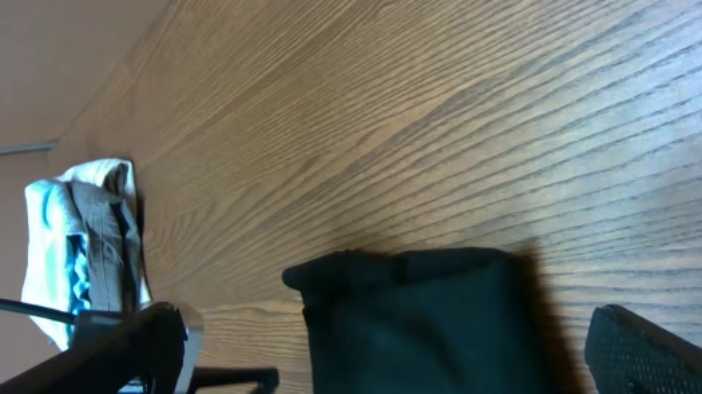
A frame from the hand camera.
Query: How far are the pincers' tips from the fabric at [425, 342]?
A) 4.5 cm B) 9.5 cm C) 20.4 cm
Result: C
